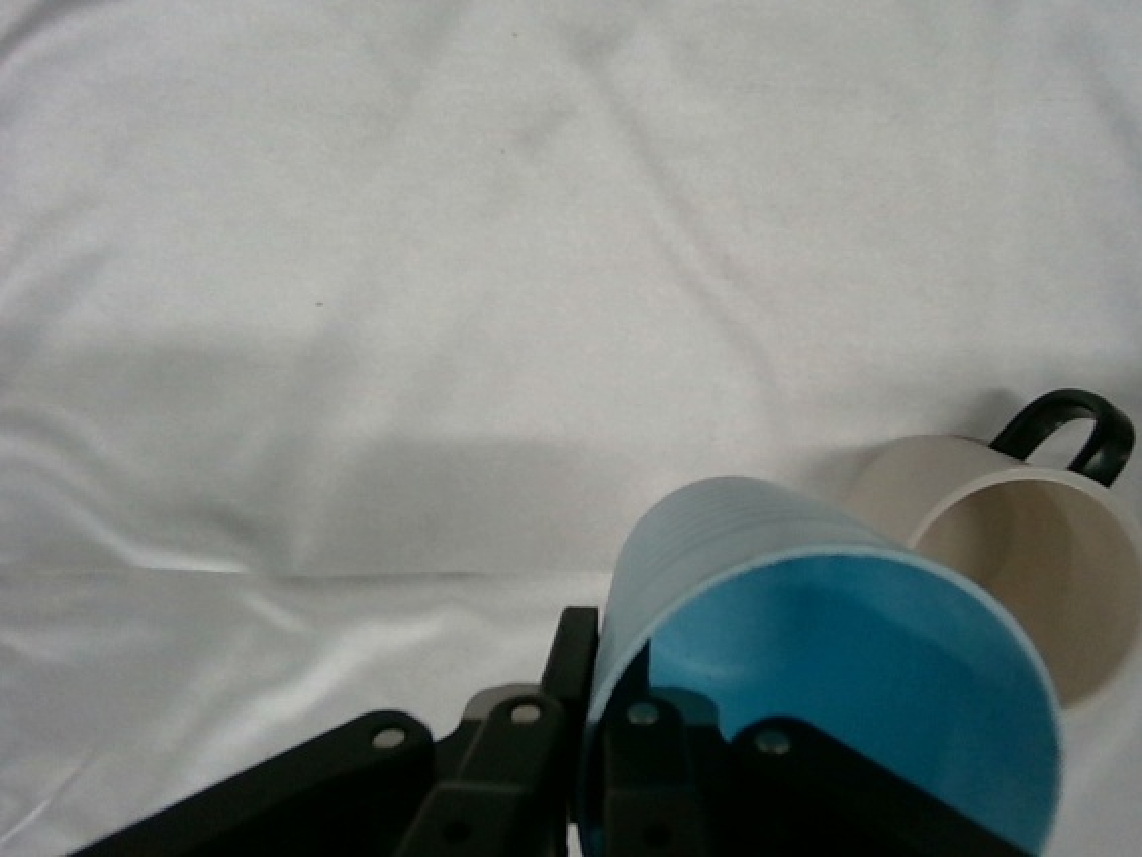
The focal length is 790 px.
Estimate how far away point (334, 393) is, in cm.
34.1
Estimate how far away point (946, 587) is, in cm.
16.1
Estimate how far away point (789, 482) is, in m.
0.348
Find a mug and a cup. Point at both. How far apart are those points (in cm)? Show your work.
Mug: at (765, 605), depth ~ 20.7 cm
Cup: at (1043, 538), depth ~ 31.3 cm
Offset in the image plane ~ 12.8 cm
Depth offset = 31.3 - 20.7 = 10.6 cm
Total distance = sqrt(offset in the image plane**2 + depth offset**2) = sqrt(12.8**2 + 10.6**2) = 16.6 cm
